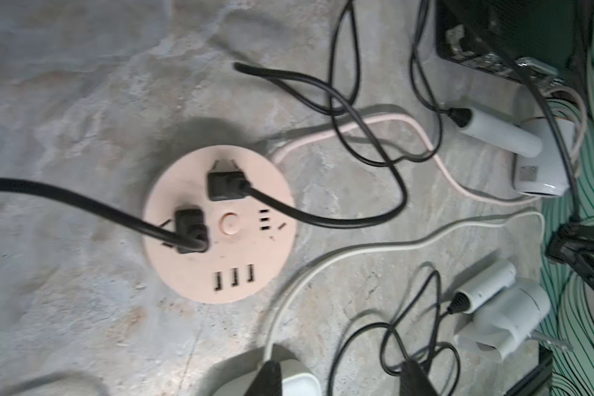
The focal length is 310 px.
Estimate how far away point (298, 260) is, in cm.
29.1
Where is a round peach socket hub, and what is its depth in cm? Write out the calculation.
Pixel: (219, 275)
Endpoints: (218, 146), (221, 302)
Size in the image = √((221 - 218)² + (302 - 146)²) = 156 px
True size ≈ 10.6 cm
Depth = focal length × true size / size in the image = 310 × 10.6 / 156 = 21.1 cm
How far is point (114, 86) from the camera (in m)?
0.205
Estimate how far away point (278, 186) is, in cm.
24.5
